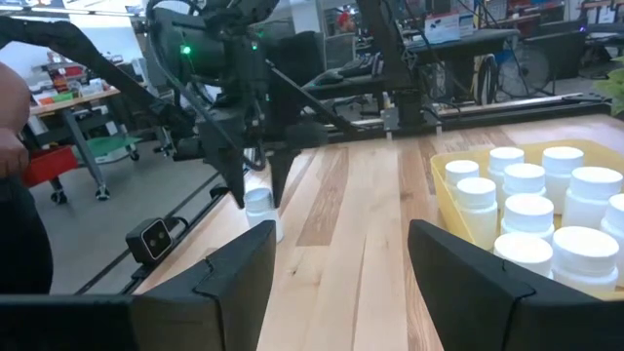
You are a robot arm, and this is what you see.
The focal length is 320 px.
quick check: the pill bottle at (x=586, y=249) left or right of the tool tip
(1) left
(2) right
2
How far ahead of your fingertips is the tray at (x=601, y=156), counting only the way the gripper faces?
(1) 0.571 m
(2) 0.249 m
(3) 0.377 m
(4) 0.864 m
2
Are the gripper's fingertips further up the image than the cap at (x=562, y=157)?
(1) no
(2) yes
1
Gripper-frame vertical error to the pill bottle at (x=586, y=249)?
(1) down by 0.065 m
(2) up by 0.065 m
1
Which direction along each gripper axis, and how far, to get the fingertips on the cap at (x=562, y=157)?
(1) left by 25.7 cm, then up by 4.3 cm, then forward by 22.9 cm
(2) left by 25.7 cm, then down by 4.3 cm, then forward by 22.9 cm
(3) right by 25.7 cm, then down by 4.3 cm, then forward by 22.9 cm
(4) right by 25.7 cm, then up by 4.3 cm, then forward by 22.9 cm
3
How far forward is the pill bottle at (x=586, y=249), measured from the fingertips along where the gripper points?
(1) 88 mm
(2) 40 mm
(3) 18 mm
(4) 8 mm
1
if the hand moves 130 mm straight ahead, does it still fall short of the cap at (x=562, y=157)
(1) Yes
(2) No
1
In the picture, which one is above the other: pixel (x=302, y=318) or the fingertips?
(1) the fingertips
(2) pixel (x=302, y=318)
1
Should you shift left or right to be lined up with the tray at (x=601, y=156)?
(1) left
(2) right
2
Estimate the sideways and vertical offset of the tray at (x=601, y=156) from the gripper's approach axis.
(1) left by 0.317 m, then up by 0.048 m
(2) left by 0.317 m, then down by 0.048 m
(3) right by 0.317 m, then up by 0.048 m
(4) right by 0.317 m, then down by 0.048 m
4
